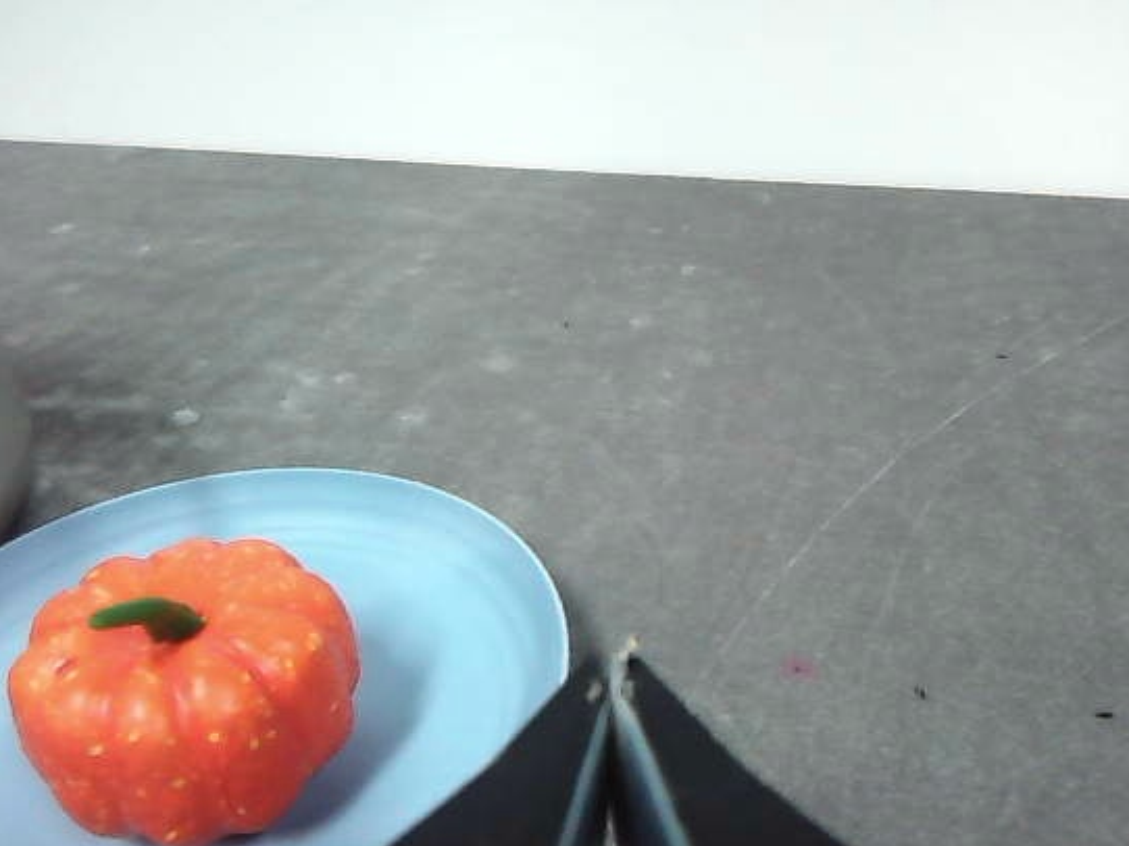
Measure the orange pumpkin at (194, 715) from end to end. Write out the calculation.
True size: about 7.6 cm
Edge pixels: (155, 554), (223, 834)
Apparent size = sqrt((223 - 155)^2 + (834 - 554)^2) = 288 px
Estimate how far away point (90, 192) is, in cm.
69.6
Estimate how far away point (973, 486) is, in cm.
37.7
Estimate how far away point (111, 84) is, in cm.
79.1
